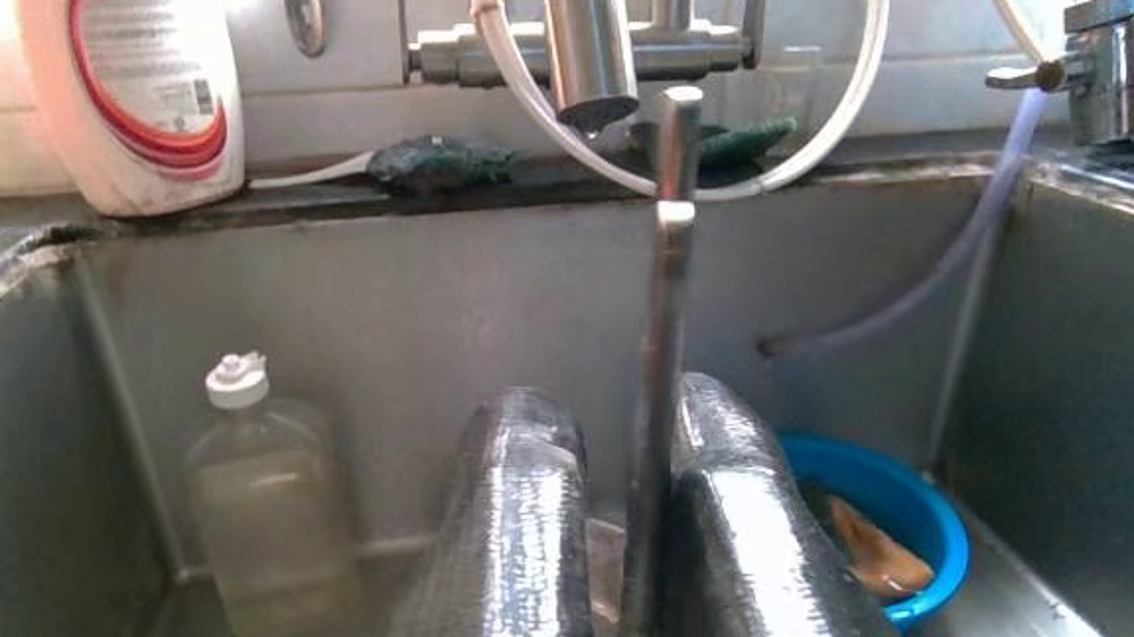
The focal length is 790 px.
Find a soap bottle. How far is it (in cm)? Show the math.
Location: (265, 482)
Edge pixels: (191, 507), (344, 478)
Size in the image = sqrt((344 - 191)**2 + (507 - 478)**2) = 156 px
Physical size ~ 7.7 cm
Depth = focal length * physical size / size in the image = 790 * 7.7 / 156 = 39.0 cm
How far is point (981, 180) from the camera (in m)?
0.443
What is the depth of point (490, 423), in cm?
8.3
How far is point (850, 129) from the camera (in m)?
0.480
